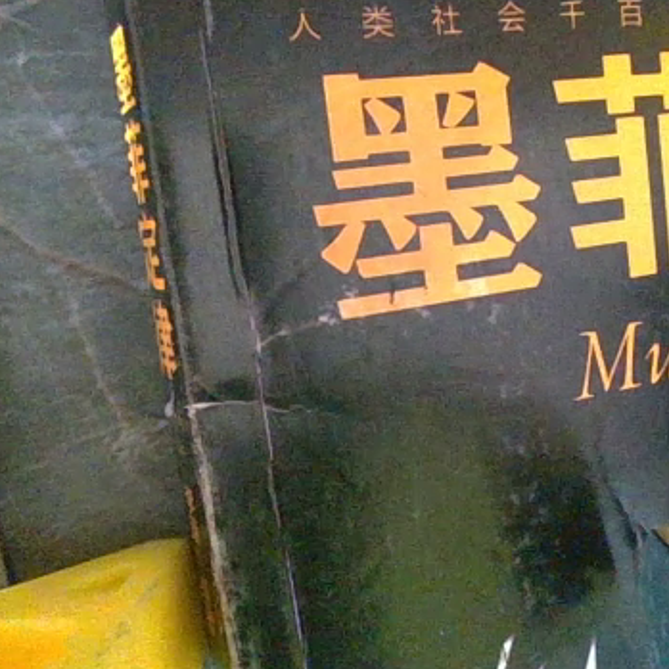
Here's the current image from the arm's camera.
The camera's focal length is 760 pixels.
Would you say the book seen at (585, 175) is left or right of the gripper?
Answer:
I'm going with right.
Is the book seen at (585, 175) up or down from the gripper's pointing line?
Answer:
Move up.
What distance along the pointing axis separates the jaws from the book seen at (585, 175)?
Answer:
Something like 21 millimetres.
